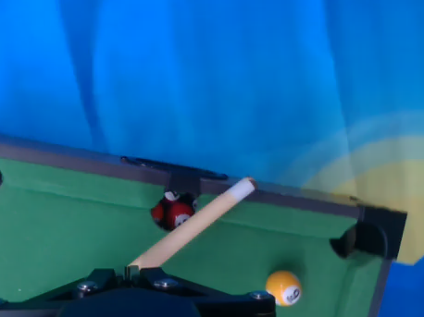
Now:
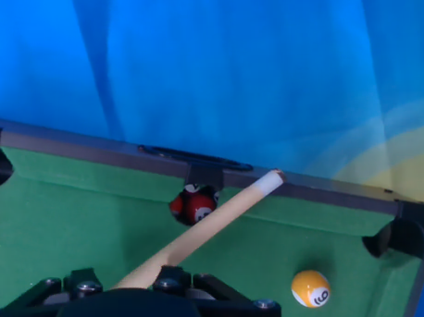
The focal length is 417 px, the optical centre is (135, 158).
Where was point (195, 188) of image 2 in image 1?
[175, 197]
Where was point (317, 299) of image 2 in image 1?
[289, 297]
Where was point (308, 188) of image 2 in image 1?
[278, 194]
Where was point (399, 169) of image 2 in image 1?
[363, 177]
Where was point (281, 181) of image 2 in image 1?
[253, 188]
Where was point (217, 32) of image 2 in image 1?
[193, 51]
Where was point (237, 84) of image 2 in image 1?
[212, 99]
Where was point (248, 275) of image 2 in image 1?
[225, 277]
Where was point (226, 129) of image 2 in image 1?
[203, 141]
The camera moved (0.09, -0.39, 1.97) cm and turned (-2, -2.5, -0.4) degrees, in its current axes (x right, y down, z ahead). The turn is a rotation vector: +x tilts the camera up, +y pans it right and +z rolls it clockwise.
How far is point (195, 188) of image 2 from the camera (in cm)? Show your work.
Same point in image 1: (175, 197)
Lens distortion: small
With the camera's turn undone = (175, 197) rotated by (2, 2.5, 0.4) degrees = (193, 183)
Disparity in y = 183 − 188 = -5 px, too small to triangulate
Estimated depth ≈ 31.8 cm
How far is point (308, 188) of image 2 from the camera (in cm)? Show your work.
Same point in image 1: (278, 194)
Lens distortion: small
With the camera's turn undone = (278, 194) rotated by (2, 2.5, 0.4) degrees = (298, 181)
Disparity in x = 298 − 308 = -10 px
Pixels from centre = 298 − 135 = 163 px
Depth = (focal length × move right − pixels from centre × move ahead) / disparity = (417 × 0.09 − 163 × 1.97) / (-10) = (37.53 − 321.11) / (-10) = -283.58 / (-10) = 28.4 cm
